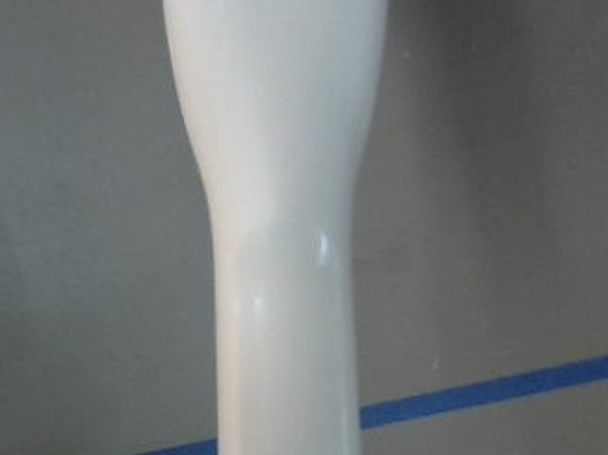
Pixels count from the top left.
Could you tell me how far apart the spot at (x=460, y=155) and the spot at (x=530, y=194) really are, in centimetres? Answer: 3.0 centimetres
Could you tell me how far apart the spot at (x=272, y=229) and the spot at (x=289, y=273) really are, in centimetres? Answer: 0.8 centimetres
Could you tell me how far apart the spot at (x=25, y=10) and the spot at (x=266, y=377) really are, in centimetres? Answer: 20.5 centimetres
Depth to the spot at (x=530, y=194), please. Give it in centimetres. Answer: 32.0 centimetres
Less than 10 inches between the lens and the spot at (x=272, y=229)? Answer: Yep
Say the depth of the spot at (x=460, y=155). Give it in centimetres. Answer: 31.5 centimetres
